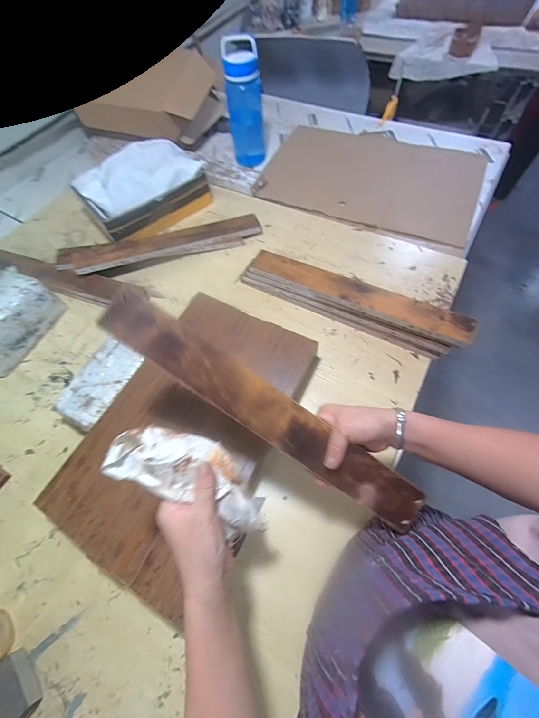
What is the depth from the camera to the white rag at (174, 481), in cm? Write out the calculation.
Opposite edges: (111, 443), (261, 527)
True span across the line of sight ≈ 19.9 cm
Span in pixels = √((261 − 111)² + (527 − 443)²) = 172 px
Focal length ≈ 300 px
Distance = focal length × true span ÷ span in pixels = 300 × 19.9 ÷ 172 = 34.7 cm
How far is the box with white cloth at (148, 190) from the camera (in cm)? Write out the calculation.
Opposite edges: (97, 223), (203, 161)
True span across the line of sight ≈ 34.5 cm
Span in pixels = √((203 − 97)² + (223 − 161)²) = 123 px
Distance = focal length × true span ÷ span in pixels = 300 × 34.5 ÷ 123 = 84.1 cm
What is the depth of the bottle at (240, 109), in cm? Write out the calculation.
Opposite edges: (237, 34), (252, 168)
True span across the line of sight ≈ 40.1 cm
Span in pixels = √((252 − 237)² + (168 − 34)²) = 135 px
Distance = focal length × true span ÷ span in pixels = 300 × 40.1 ÷ 135 = 89.1 cm
